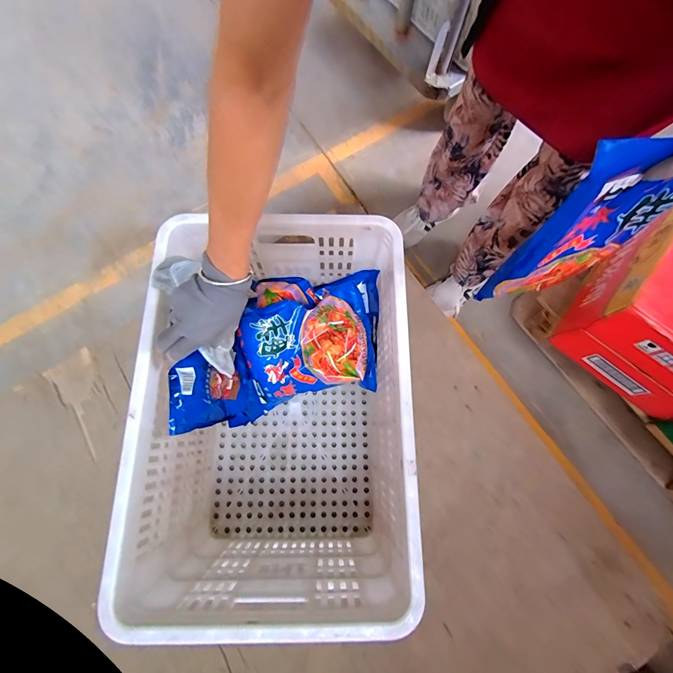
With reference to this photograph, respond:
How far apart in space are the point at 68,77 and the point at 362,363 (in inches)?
57.03

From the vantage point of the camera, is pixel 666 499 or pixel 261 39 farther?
pixel 666 499

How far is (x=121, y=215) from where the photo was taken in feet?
3.101

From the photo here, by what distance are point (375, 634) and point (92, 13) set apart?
188.6 cm

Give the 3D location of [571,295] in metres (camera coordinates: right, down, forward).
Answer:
(0.526, -0.092, 0.748)

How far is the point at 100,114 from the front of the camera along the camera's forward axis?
1108 mm

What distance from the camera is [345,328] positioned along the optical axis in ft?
2.048

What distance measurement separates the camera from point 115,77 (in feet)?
3.754

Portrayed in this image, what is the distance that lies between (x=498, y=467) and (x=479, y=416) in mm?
103

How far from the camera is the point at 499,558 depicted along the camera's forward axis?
2.163 feet

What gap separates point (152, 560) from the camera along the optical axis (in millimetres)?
442

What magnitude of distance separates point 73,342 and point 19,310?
26.2 centimetres

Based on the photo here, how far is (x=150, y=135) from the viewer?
1132mm

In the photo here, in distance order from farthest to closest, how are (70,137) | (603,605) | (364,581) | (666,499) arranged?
(70,137) → (666,499) → (603,605) → (364,581)

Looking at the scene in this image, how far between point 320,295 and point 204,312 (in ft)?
0.909

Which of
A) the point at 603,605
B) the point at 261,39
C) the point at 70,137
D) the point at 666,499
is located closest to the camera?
the point at 261,39

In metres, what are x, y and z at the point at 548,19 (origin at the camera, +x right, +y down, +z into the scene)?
(0.243, -0.363, 0.384)

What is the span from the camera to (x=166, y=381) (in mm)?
470

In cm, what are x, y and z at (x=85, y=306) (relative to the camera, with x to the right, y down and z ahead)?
(-67.0, -8.1, 89.4)

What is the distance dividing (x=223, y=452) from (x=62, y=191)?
960mm

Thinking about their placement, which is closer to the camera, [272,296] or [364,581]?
[364,581]

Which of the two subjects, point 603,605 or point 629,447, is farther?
point 629,447

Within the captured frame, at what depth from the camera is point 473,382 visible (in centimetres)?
72.0
